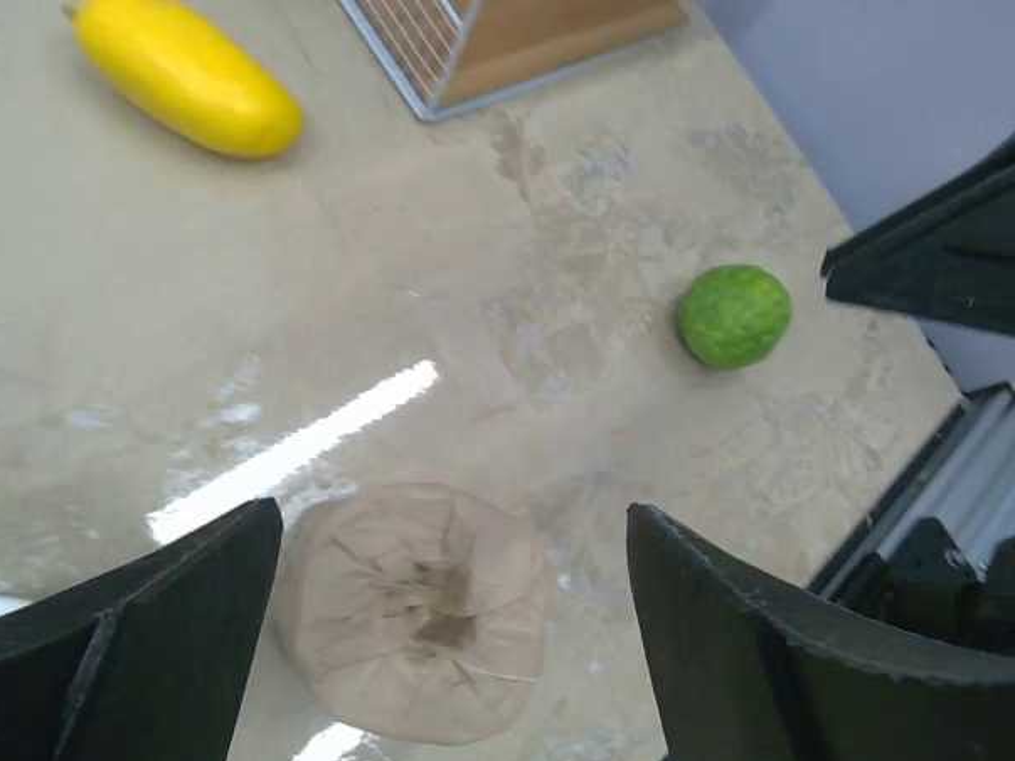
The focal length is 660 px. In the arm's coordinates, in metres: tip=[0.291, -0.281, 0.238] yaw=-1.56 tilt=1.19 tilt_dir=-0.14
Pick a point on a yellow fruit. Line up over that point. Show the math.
Yellow fruit: at (167, 59)
Going straight down, the gripper lands at: (356, 559)
Error right in the image ≈ -0.105 m
Error up in the image ≈ 0.254 m
Image right, in the arm's axes = (cos(yaw), sin(yaw)) = (cos(-1.56), sin(-1.56)) = (0.011, -1.000)
Image up, in the arm's axes = (-sin(yaw), cos(yaw)) = (1.000, 0.011)
Move = error right * image right + error up * image up = -0.105 * (0.011, -1.000) + 0.254 * (1.000, 0.011) = (0.253, 0.108) m
New position = tip + move = (0.291, -0.281) + (0.253, 0.108) = (0.544, -0.173) m
Distance to move = sqrt(0.253^2 + 0.108^2) = 0.275 m
Lined up before moving (within 0.02 m)? 0.275 >= 0.02, so no
